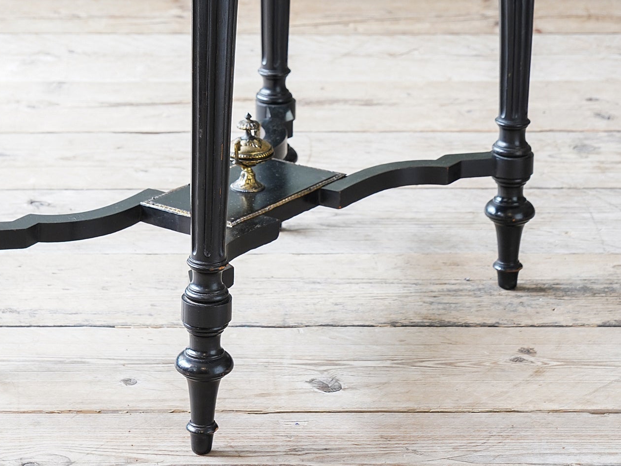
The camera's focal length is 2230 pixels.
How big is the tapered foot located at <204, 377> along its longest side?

Roughly 0.13 m.

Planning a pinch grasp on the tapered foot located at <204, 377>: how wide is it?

Roughly 0.04 m.

